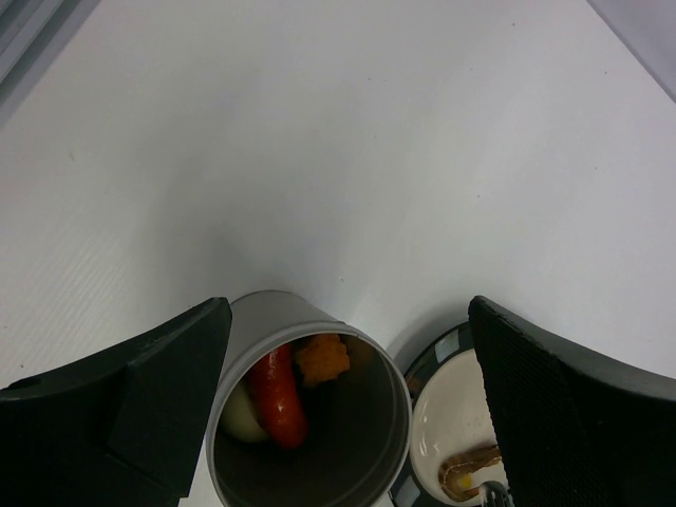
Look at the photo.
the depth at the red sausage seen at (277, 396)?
25 centimeters
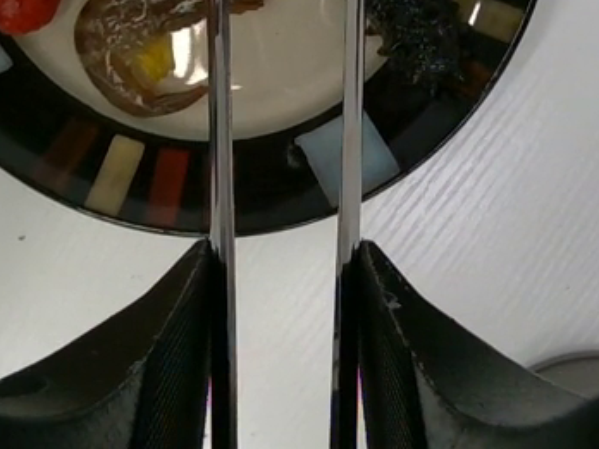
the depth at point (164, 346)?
9 centimeters
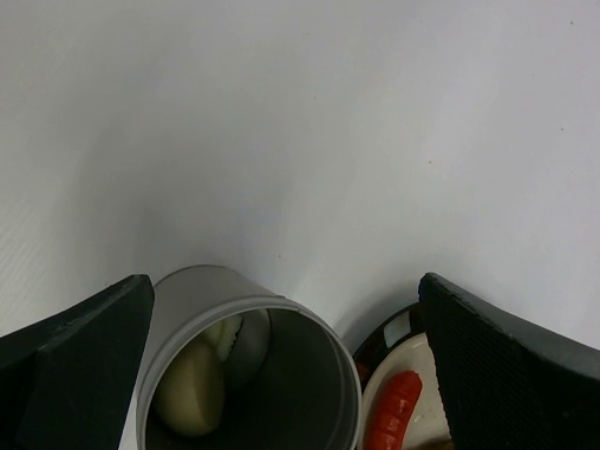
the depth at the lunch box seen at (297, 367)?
31 centimeters
